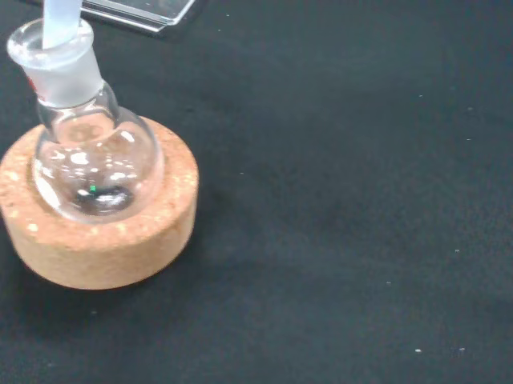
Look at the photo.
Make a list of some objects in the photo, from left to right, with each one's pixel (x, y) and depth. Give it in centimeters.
1. white plastic spatula: [61, 18], 14.6 cm
2. cork ring stand: [65, 252], 17.5 cm
3. round-bottom glass flask: [95, 161], 17.7 cm

